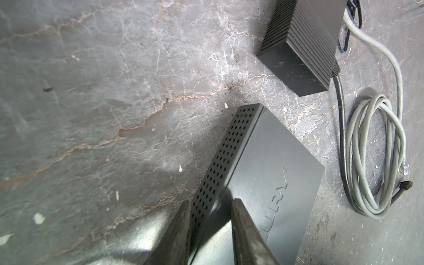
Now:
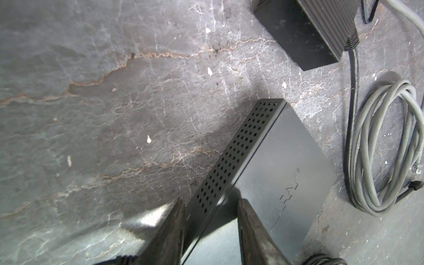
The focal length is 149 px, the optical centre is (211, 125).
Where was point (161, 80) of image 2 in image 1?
[189, 117]
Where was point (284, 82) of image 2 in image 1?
[284, 107]
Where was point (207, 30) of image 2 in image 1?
[222, 73]
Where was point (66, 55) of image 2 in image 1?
[117, 106]
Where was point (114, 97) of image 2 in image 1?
[153, 136]
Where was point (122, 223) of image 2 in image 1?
hidden
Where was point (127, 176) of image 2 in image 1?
[163, 204]
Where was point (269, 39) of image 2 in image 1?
[269, 74]
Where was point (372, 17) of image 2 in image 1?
[346, 47]
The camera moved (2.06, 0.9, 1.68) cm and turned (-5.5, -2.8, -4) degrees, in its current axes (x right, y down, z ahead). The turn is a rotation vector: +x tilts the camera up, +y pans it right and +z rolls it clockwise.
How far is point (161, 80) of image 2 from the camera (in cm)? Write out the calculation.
Match in image 1: (189, 117)
Lens distortion: small
Without the rotation = (189, 117) rotated by (5.5, 2.8, 4) degrees = (197, 101)
Shift in x = 197 - 161 = 36 px
Pixels from centre = 197 - 211 = -14 px
Depth = (focal length × move right - pixels from centre × move ahead) / shift = (149 × 2.06 - (-14) × 1.68) / 36 = (306.94 - (-23.52)) / 36 = 330.46 / 36 = 9.2 cm
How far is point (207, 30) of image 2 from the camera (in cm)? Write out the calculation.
Match in image 1: (222, 73)
Lens distortion: small, but non-square pixels can throw off triangulation
Estimated depth ≈ 9.8 cm
